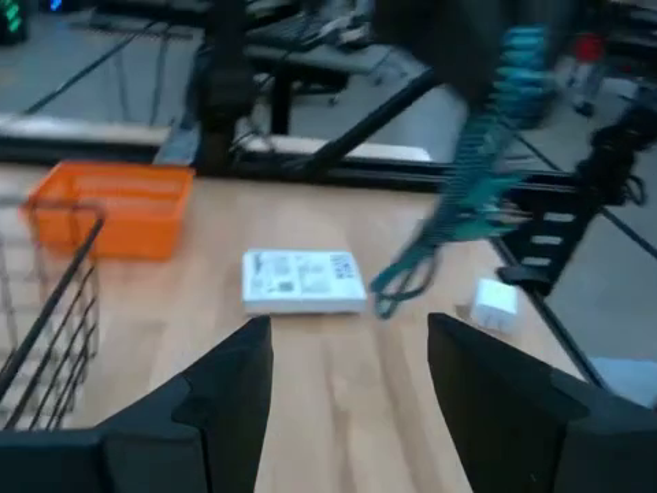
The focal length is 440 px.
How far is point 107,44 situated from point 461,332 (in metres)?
5.152

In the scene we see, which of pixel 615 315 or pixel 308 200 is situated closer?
pixel 308 200

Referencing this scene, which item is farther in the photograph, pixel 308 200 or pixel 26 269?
pixel 308 200

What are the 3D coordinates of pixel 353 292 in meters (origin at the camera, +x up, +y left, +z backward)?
(-0.044, -0.024, -0.426)

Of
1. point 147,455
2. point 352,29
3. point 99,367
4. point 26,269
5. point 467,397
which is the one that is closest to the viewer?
point 147,455

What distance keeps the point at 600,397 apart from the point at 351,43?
4.015ft

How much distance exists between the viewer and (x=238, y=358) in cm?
8.0

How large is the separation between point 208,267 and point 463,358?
40.4cm

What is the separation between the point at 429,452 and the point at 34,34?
18.343 ft

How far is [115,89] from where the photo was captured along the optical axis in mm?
3354

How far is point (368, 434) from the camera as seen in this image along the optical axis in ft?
1.071

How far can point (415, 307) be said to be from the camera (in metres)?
0.452

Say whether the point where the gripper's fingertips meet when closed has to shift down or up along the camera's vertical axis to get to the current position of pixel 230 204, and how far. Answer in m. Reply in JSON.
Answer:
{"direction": "up", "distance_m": 0.075}

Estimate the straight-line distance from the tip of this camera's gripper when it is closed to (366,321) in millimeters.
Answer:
323

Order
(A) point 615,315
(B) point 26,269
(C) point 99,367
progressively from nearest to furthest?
(C) point 99,367 < (B) point 26,269 < (A) point 615,315

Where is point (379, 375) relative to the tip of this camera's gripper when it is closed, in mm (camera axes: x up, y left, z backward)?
(-88, -38, -264)

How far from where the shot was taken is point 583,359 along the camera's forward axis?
1.387 feet

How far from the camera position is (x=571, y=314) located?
1.822 m

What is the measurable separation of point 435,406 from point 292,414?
115 millimetres

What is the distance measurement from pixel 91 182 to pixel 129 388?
11.17 inches

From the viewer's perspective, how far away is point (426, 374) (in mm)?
382

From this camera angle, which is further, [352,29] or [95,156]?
[352,29]

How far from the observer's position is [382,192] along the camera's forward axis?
0.656 m

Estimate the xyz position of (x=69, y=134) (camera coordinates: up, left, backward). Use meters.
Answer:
(0.171, 0.398, -0.659)

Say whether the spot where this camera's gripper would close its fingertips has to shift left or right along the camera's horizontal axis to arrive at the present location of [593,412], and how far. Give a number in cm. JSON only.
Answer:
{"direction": "right", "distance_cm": 3.1}

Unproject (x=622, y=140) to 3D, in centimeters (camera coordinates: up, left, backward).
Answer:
(15.2, -42.0, -65.4)

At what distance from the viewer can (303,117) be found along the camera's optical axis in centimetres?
344.1
